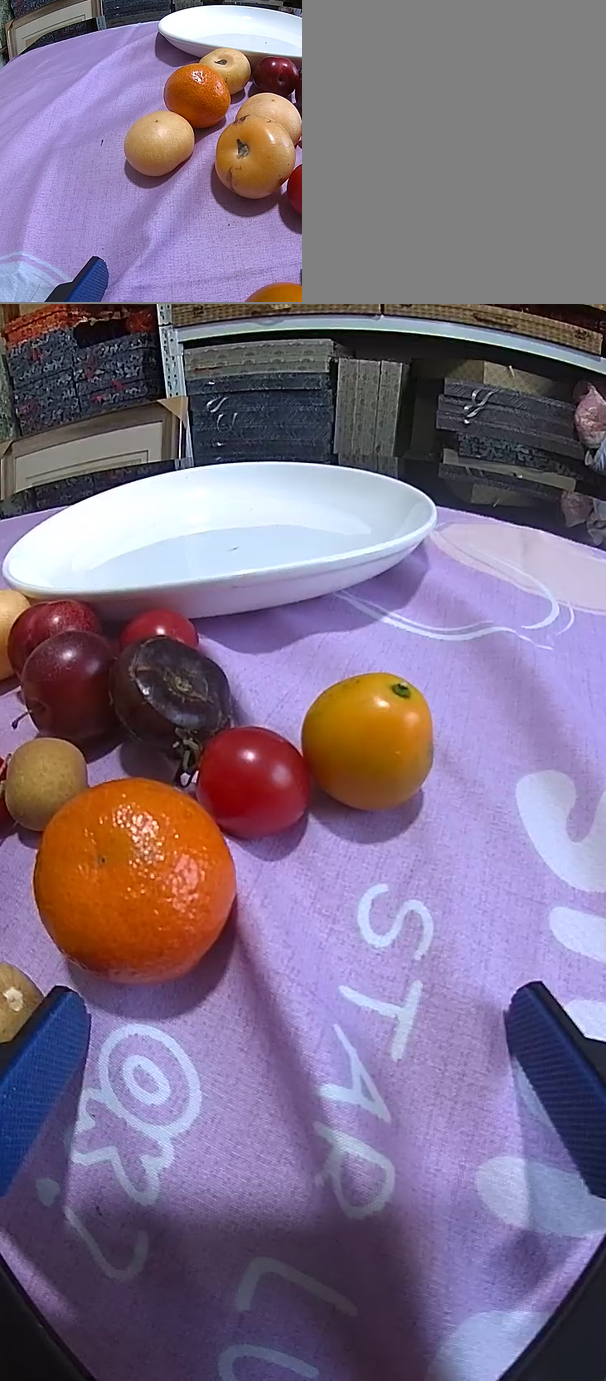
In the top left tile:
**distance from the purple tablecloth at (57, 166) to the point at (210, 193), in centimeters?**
About 11.4 centimeters

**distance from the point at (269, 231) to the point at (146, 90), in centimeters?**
About 16.9 centimeters

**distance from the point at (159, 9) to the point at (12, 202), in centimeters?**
About 141.6 centimeters

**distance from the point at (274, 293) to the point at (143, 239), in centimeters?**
About 7.1 centimeters

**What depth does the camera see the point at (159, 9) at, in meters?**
About 1.266 meters

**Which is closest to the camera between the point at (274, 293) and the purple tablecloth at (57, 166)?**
The point at (274, 293)

